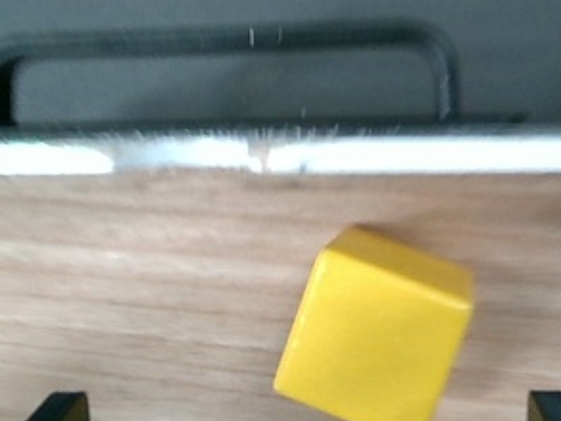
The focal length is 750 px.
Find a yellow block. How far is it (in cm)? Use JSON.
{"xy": [383, 316], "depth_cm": 21.7}
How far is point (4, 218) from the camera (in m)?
0.28
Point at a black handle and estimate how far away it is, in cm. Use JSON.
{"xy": [12, 54], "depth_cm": 24.7}
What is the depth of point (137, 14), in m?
0.38
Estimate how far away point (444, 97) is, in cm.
23.5
